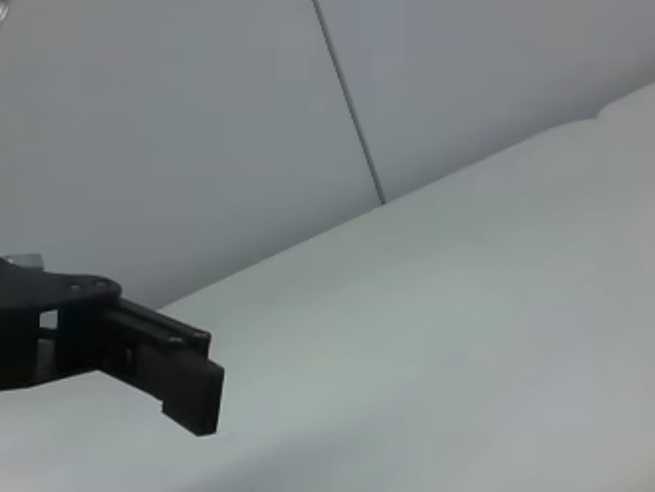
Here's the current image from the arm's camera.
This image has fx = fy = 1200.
For this photo, is the spot at 455,399 or the spot at 415,203 closer to the camera?
spot at 455,399
distance from camera to the spot at 485,70 (m)? A rough figure will do. Digits only.
0.93
How far away from the viewer does the spot at 624,217 sit (m)? A rough figure will do. Digits only.
0.70
Range to the spot at 211,292 (m)? A rough figure will do. Digits only.
0.85
how far between the spot at 544,308 and the spot at 624,217
Give it in m. A rough figure will do. Digits only.
0.11
Looking at this photo, would you say the spot at 544,308 is nearer to the camera than the spot at 112,173?
Yep
